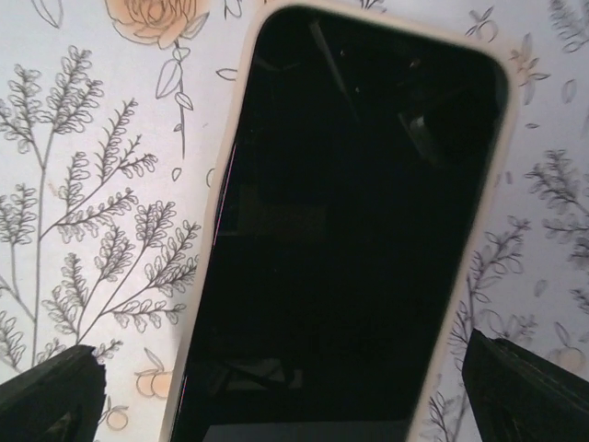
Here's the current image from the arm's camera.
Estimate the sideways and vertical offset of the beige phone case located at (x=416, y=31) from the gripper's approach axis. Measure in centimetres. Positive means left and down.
-3.5, -7.3

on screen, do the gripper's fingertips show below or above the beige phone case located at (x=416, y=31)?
below

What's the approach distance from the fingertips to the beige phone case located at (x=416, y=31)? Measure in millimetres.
56

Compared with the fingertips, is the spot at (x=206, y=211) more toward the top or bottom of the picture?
top

